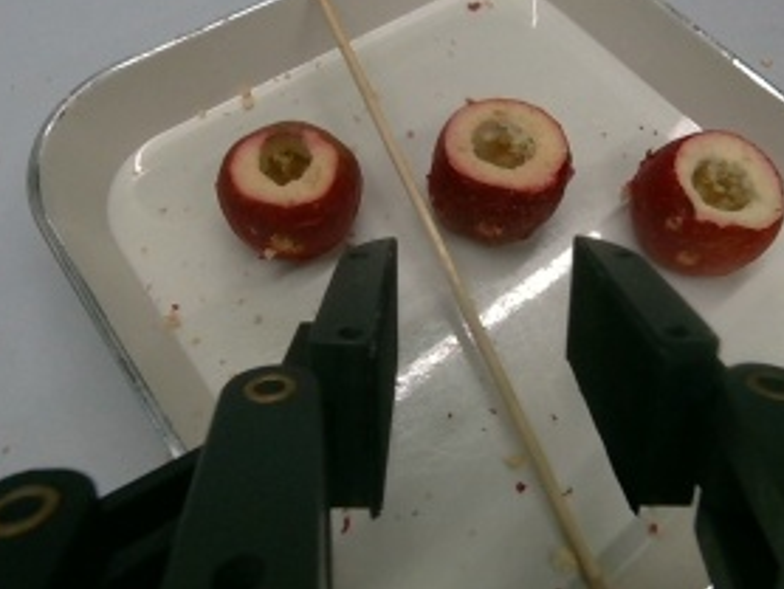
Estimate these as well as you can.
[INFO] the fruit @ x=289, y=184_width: 1.1 inches
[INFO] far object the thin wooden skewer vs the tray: the tray
